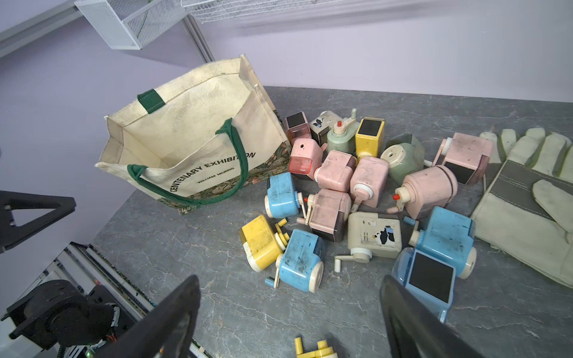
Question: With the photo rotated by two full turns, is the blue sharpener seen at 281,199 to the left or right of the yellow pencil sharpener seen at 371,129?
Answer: left

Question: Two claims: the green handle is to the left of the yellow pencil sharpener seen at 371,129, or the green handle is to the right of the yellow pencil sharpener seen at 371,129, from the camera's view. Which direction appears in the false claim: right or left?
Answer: right

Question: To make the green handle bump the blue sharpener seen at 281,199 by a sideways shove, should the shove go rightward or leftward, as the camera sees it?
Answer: rightward

